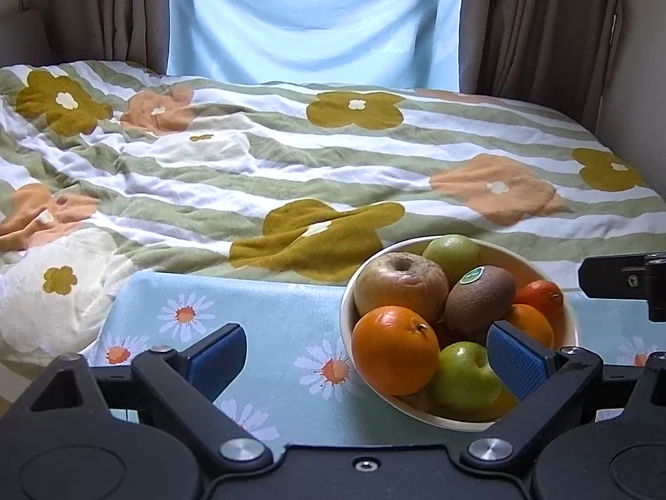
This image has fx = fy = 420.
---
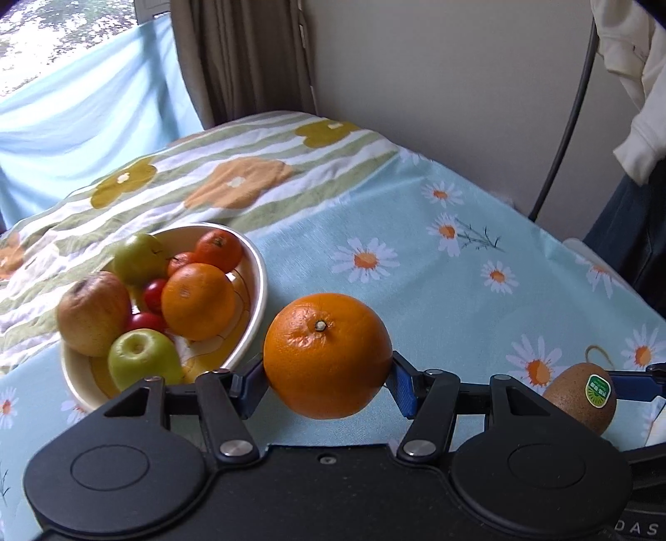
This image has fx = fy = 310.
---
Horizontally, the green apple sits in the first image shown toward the right.
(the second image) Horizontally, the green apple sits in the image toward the left.
